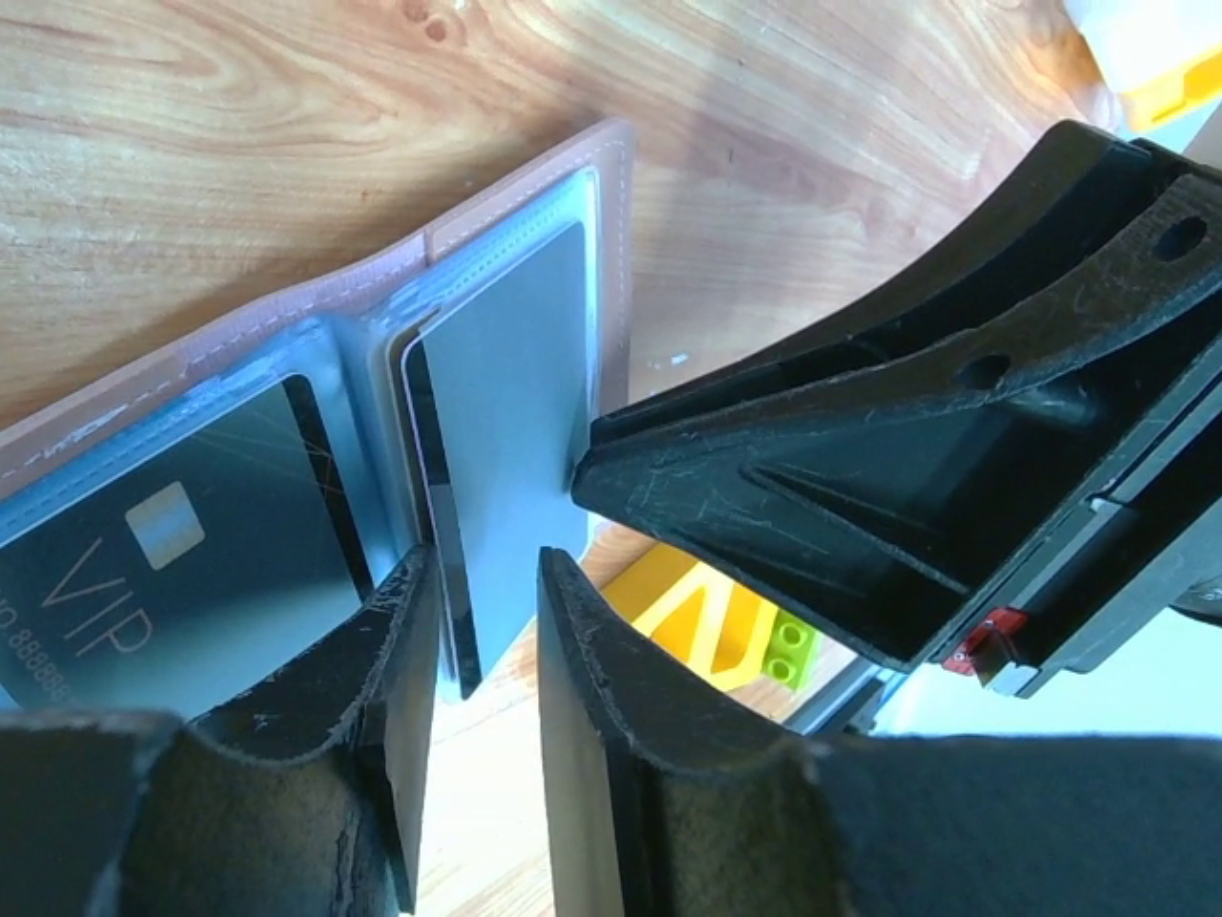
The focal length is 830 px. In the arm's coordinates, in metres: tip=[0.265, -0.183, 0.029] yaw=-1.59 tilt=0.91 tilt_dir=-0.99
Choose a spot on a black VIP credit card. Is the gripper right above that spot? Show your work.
Black VIP credit card: pixel (163, 593)
Spot straight below the gripper: (402, 519)
Offset right in the picture ≈ -0.054 m
Offset up in the picture ≈ 0.014 m (as if seen from straight overhead; perspective puts the point's pixel below the landing spot)
Picture right, in the arm's axes = (cos(yaw), sin(yaw)) = (cos(-1.59), sin(-1.59)) = (-0.019, -1.000)
Picture up, in the arm's axes = (-sin(yaw), cos(yaw)) = (1.000, -0.019)
Move = offset right × picture right + offset up × picture up = -0.054 × (-0.019, -1.000) + 0.014 × (1.000, -0.019) = (0.015, 0.054) m
New position = tip + move = (0.265, -0.183) + (0.015, 0.054) = (0.280, -0.129) m
Length of the move = √(0.015² + 0.054²) = 0.056 m
Lined up (within 0.02 m)? 0.056 ≥ 0.02, so no
